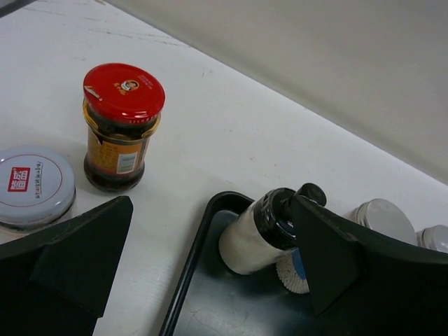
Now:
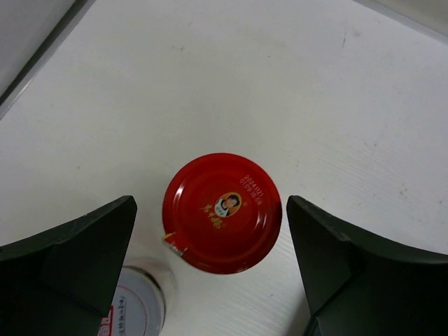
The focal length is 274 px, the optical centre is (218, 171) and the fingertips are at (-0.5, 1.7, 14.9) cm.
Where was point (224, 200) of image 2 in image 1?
[127, 82]
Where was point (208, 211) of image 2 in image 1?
[116, 86]
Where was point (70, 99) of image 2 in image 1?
out of view
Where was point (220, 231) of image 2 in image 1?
[124, 96]
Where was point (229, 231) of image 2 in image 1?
[131, 97]
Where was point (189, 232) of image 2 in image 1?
[104, 91]
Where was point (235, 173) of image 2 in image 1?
[135, 72]
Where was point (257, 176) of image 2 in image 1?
[149, 76]
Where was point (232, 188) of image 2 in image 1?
[133, 78]
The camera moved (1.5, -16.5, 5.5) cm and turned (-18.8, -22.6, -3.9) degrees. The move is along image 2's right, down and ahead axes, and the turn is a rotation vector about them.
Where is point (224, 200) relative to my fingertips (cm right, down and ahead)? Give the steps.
Same point in image 1: (127, 82)
Lens distortion: small
Without the rotation = (127, 82) rotated by (18.8, 22.6, 3.9) degrees = (243, -30)
Parallax in y = -30 - 200 = -230 px
Pixels from centre = -30 - 171 = -201 px
Depth = (focal length × move down - pixels from centre × move ahead) / parallax = (274 × (-16.5) - (-201) × 5.5) / (-230) = (-4521 - (-1105.5)) / (-230) = -3415.5 / (-230) = 14.8 cm
Right of the camera = (x - centre x) × depth / focal length = (224 - 218) × 14.8 / 274 = 0.3 cm
Down from the camera = (y - centre y) × depth / focal length = (200 - 171) × 14.8 / 274 = 1.6 cm
From the fingertips = (right, down, depth) - fingertips = (0.3, 1.6, 14.8) - (-0.5, 1.7, 14.9) = (0.8, -0.1, -0.1) cm
Between the fingers? yes
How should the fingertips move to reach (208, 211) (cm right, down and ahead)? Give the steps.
Same point in image 1: (116, 86)
Lens distortion: small
Without the rotation = (116, 86) rotated by (18.8, 22.6, 3.9) degrees = (232, -23)
Parallax in y = -23 - 211 = -234 px
Pixels from centre = -23 - 171 = -194 px
Depth = (focal length × move down - pixels from centre × move ahead) / parallax = (274 × (-16.5) - (-194) × 5.5) / (-234) = (-4521 - (-1067)) / (-234) = -3454 / (-234) = 14.8 cm
Right of the camera = (x - centre x) × depth / focal length = (208 - 218) × 14.8 / 274 = -0.5 cm
Down from the camera = (y - centre y) × depth / focal length = (211 - 171) × 14.8 / 274 = 2.2 cm
From the fingertips = (right, down, depth) - fingertips = (-0.5, 2.2, 14.8) - (-0.5, 1.7, 14.9) = (0.0, 0.5, -0.1) cm
Between the fingers? yes
